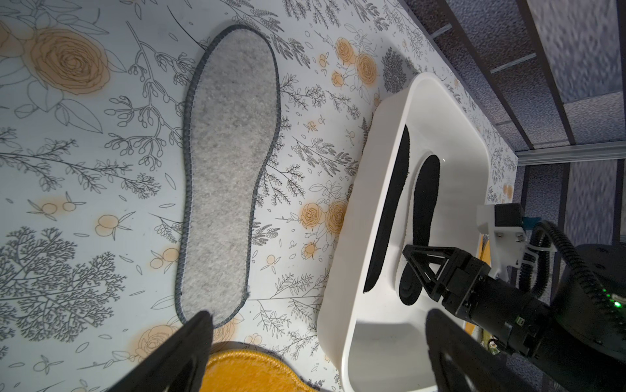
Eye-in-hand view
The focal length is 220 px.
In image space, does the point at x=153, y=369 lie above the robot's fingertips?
No.

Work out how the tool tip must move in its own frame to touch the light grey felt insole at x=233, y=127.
Travel 7.8 cm to the left, 4.7 cm up and 15.1 cm forward.

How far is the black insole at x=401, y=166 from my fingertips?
Approximately 27.4 cm.

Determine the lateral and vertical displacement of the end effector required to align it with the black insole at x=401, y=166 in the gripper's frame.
The sideways and vertical offset from the gripper's axis to the black insole at x=401, y=166 is 12.5 cm to the right and 2.3 cm down.

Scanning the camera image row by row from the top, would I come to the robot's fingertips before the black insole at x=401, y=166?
No.

